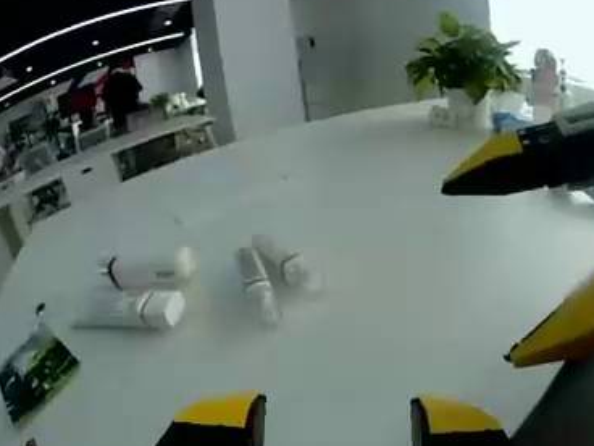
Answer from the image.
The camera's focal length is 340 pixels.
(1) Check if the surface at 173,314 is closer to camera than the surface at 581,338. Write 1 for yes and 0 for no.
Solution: 0
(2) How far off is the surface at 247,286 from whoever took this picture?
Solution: 34.6 centimeters
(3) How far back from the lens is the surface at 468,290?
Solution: 31.2 centimeters
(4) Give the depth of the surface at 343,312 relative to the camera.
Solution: 32.1 centimeters
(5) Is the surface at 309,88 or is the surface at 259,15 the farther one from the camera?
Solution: the surface at 309,88
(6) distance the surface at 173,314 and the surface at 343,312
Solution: 17.9 centimeters
